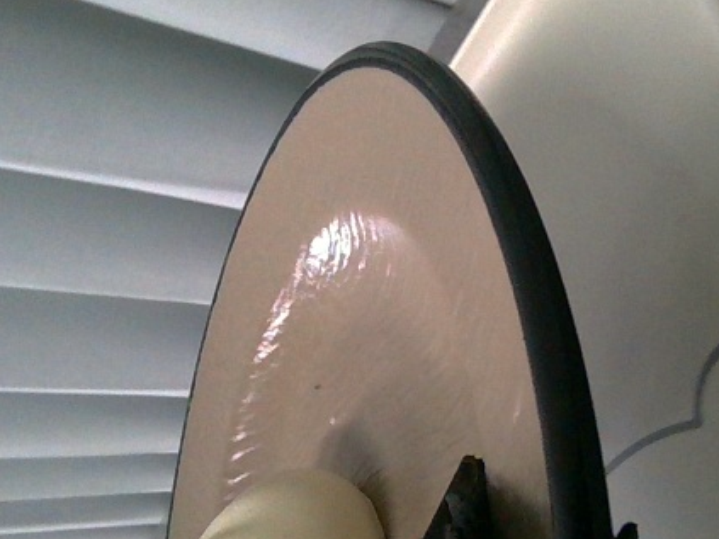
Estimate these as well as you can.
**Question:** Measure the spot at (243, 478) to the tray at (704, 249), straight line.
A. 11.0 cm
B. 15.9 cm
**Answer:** B

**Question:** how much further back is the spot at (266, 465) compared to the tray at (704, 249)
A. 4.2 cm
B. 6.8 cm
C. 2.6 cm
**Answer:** B

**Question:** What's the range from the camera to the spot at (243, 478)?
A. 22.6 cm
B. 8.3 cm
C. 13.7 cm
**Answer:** A

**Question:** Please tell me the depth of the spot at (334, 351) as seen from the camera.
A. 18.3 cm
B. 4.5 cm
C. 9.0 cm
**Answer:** A

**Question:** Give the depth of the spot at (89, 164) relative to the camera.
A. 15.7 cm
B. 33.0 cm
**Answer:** B

